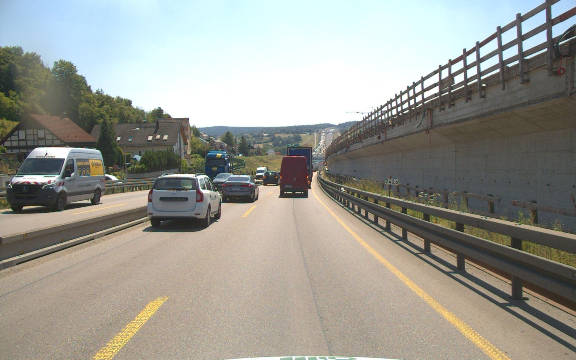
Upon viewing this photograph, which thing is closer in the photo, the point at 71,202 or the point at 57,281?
the point at 57,281

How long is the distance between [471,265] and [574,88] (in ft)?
15.3

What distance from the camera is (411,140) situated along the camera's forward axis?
25.8 m

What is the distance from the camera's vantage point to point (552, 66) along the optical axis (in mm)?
11160

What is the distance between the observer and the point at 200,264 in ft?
27.5

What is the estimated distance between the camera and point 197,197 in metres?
13.3

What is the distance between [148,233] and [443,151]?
48.6 feet

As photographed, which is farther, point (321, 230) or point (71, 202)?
point (71, 202)

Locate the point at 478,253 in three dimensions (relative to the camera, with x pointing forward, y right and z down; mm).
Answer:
(6859, 2635, 1033)

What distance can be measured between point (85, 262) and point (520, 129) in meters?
12.6

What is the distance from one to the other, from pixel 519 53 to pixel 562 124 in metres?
2.08

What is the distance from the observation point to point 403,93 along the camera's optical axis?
82.0ft

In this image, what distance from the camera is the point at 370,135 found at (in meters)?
36.6

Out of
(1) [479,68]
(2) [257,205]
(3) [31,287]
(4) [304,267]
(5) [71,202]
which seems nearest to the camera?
(3) [31,287]

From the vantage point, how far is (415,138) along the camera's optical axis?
81.2 ft

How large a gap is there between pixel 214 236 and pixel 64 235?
140 inches

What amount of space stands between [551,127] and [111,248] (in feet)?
38.2

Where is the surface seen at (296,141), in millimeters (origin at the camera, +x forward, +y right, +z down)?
(49347, 347, -3439)

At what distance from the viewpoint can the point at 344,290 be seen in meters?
6.53

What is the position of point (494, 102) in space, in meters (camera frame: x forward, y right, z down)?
(14.69, 6.12, -2.16)

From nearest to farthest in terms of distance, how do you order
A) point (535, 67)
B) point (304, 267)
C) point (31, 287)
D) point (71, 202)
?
1. point (31, 287)
2. point (304, 267)
3. point (535, 67)
4. point (71, 202)

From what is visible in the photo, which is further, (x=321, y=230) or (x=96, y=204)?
(x=96, y=204)

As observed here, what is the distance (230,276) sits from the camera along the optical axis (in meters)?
7.44
